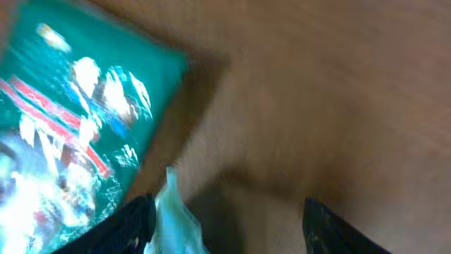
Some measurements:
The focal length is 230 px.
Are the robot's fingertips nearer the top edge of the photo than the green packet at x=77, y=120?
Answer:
no
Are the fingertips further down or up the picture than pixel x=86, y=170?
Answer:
down
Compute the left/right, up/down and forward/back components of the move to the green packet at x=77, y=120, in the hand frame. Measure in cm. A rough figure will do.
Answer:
left 8 cm / up 2 cm / forward 4 cm
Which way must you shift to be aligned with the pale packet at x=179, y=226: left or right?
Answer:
left
